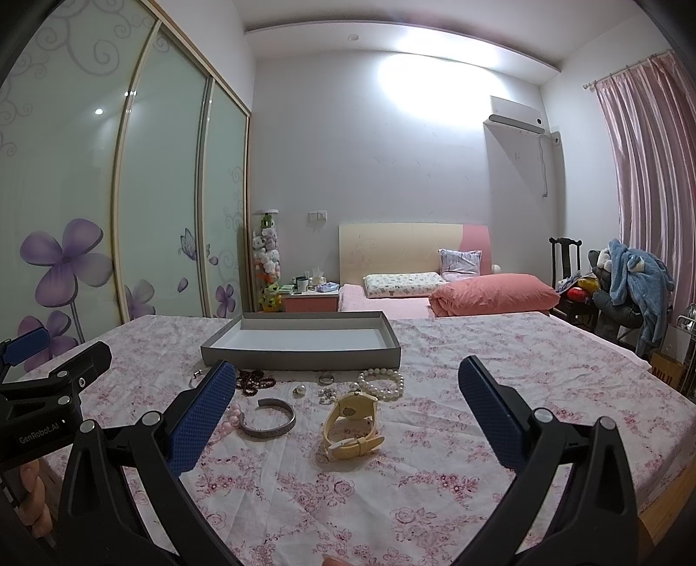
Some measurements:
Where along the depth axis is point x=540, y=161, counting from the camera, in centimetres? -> Approximately 230.8 centimetres.
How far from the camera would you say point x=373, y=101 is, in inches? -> I'd estimate 88.5 inches.
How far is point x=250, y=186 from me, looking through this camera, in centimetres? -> Somewhere near 238.6 centimetres.
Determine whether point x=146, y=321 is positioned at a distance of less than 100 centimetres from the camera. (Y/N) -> Y
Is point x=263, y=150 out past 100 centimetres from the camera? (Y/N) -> Y
